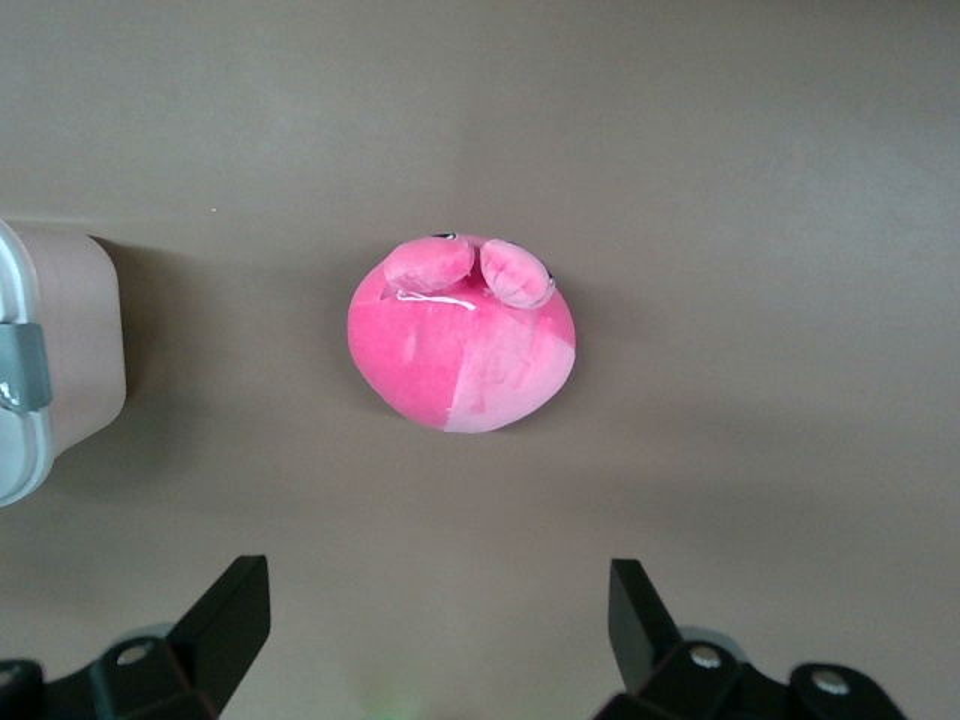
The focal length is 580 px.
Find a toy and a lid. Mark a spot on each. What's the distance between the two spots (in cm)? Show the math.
Toy: at (458, 323), depth ≈ 41.3 cm
Lid: at (24, 374), depth ≈ 42.3 cm
Offset in the image plane ≈ 32.2 cm
Depth offset = 42.3 - 41.3 = 1.0 cm
Total distance = √(offset in the image plane² + depth offset²) = √(32.2² + 1.0²) = 32.2 cm
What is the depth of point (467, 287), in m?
0.411
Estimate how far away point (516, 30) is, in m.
0.495
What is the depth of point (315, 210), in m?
0.534
